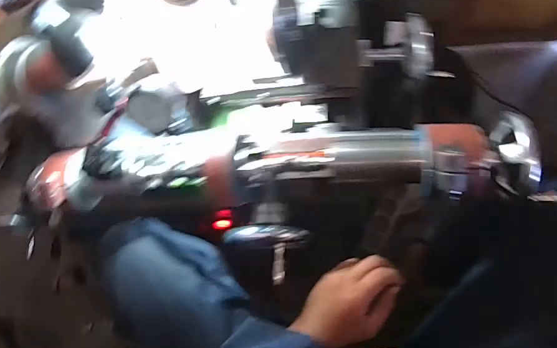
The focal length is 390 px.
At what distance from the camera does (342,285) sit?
41.4 cm

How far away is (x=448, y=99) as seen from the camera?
85.5cm

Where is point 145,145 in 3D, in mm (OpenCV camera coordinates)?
(-192, -44, 533)

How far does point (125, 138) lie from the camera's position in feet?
1.75

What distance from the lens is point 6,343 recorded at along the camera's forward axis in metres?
1.20

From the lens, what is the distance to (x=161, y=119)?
36.2 cm

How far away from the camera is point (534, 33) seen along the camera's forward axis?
99.8cm

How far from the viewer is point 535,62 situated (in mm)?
995

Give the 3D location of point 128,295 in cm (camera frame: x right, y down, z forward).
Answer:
(-20.7, 15.9, 47.4)

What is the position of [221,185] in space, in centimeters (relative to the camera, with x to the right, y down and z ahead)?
(-6.2, 1.2, 41.8)

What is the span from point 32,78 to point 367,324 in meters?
0.61

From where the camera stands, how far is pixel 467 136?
0.35 m

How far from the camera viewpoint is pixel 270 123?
0.61m
